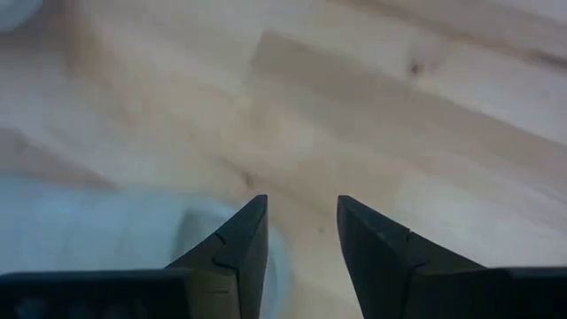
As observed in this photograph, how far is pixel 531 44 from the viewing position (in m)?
0.159

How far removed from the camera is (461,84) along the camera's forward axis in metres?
0.164

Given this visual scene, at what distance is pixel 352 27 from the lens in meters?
0.173

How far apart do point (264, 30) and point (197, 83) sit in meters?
0.055

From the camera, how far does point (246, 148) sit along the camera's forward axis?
0.184m

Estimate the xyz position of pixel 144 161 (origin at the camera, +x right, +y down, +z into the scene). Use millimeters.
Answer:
(-92, 2, 195)

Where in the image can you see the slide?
[89, 231]

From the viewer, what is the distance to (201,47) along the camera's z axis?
0.613 ft

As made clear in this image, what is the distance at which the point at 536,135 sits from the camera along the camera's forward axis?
159 millimetres

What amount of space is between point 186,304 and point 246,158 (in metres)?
0.150

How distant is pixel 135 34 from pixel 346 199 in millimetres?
181

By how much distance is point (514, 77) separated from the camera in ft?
0.525

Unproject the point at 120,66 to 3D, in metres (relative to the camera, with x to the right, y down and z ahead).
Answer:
(-0.110, -0.062, 0.196)

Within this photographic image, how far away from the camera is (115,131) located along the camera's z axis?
198 millimetres

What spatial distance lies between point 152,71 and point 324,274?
17.2 centimetres

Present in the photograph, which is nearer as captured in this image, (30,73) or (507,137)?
(507,137)

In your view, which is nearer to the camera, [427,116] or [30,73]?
[427,116]
